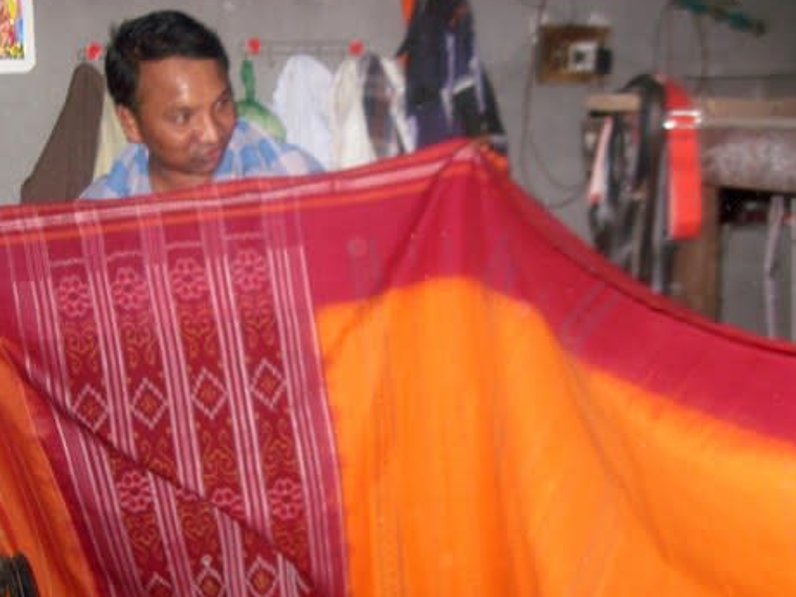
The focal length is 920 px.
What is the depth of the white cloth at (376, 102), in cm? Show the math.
Edge pixels: (367, 50), (367, 164)
Real size ≈ 32.4 cm
Size in pixels = 164 − 50 = 114 px
Depth = focal length × real size / size in pixels = 920 × 32.4 / 114 = 261.5 cm
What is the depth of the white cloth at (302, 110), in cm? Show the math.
Edge pixels: (312, 56), (311, 156)
Real size ≈ 28.4 cm
Size in pixels = √((312 − 311)² + (156 − 56)²) = 100 px
Depth = focal length × real size / size in pixels = 920 × 28.4 / 100 = 261.3 cm
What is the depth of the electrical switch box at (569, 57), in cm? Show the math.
Edge pixels: (535, 54), (612, 54)
Real size ≈ 23.9 cm
Size in pixels = 612 − 535 = 77 px
Depth = focal length × real size / size in pixels = 920 × 23.9 / 77 = 285.6 cm
